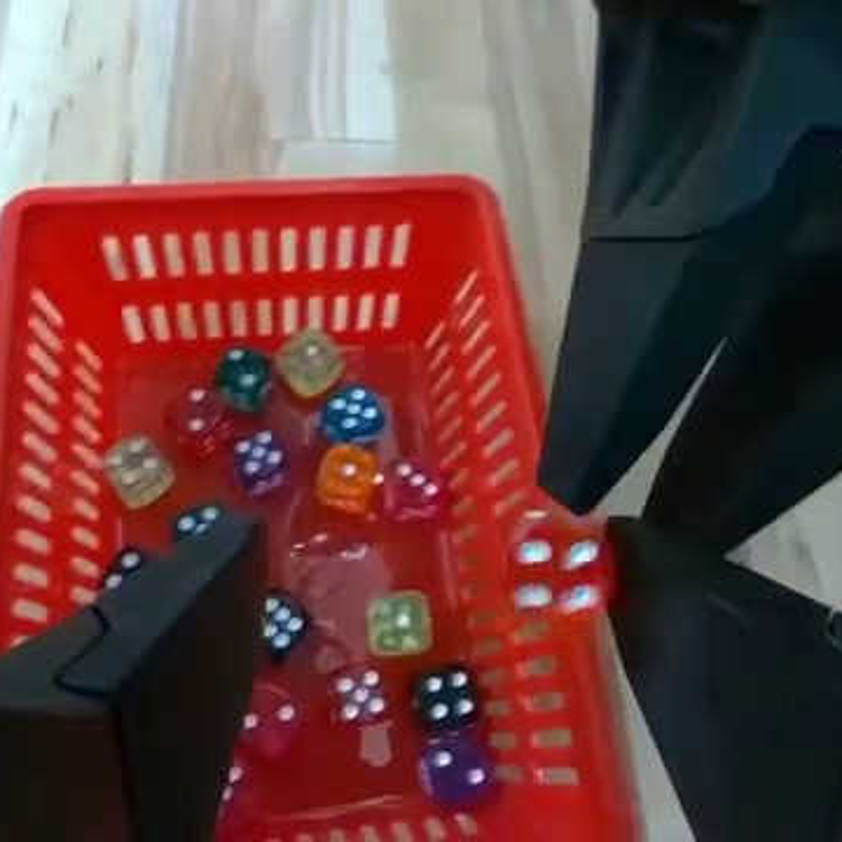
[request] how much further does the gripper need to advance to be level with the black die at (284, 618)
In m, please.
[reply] 0.059 m in the pointing direction.
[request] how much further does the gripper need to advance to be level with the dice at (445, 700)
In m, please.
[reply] 0.047 m in the pointing direction.
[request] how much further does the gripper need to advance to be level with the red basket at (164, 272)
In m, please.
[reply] 0.095 m in the pointing direction.
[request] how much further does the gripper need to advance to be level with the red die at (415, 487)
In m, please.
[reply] 0.085 m in the pointing direction.
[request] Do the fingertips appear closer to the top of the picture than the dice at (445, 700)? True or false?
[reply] True.
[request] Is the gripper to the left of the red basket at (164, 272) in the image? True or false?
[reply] False.
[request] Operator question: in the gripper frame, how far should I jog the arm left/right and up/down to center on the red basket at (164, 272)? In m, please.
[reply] Move 0.062 m to the left and 0.027 m up.
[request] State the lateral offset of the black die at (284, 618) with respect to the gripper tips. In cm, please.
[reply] 3.1 cm to the left, more or less.
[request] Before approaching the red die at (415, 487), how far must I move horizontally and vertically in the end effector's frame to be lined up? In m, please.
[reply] To line the gripper up with the red die at (415, 487) in its own frame, it should move 0.001 m to the right and 0.027 m down.
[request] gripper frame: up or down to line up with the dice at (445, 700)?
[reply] In gripper coordinates, the vertical direction toward the dice at (445, 700) is down.
